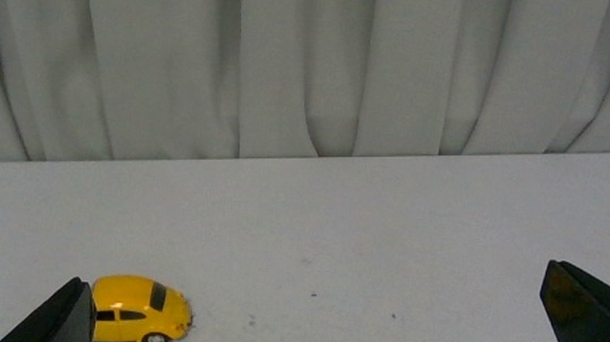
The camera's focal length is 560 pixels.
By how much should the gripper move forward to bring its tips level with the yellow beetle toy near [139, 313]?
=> ~18.9 cm
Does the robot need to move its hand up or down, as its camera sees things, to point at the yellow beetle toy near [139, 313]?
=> Down
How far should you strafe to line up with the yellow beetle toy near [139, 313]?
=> 8.0 cm left
